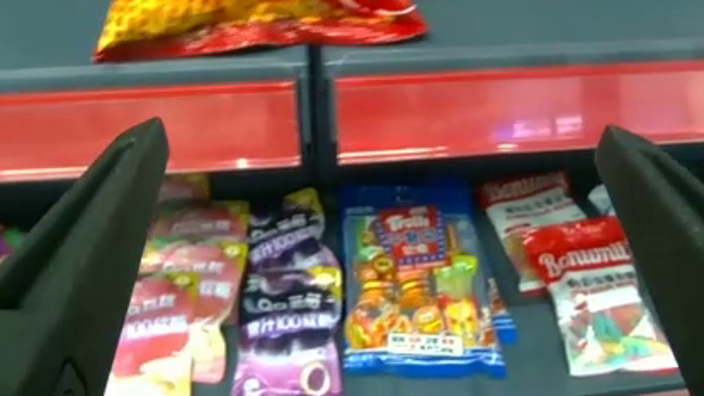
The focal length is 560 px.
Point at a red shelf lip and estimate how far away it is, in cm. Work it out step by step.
Pixel: (29, 136)
Edge pixels: (47, 93), (51, 178)
Size in the image = √((51 − 47)² + (178 − 93)²) = 85 px
True size ≈ 3.9 cm
Distance = focal length × true size ÷ size in the image = 560 × 3.9 ÷ 85 = 25.7 cm
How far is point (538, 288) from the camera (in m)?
0.606
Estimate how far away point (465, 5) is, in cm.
28.8
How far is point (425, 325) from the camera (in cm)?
55.3
